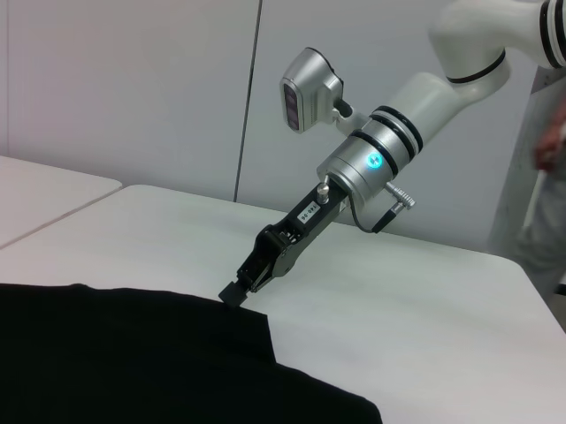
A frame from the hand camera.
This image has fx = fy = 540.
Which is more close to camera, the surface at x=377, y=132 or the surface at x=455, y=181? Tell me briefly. The surface at x=377, y=132 is closest.
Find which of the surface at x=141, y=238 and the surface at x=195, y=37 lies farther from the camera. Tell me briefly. The surface at x=195, y=37, I'd say.
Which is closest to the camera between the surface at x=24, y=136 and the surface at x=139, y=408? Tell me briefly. It's the surface at x=139, y=408.
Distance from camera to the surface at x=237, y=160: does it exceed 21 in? yep
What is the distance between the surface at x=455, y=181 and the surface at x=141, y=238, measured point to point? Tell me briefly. About 17.3 in, straight-line.
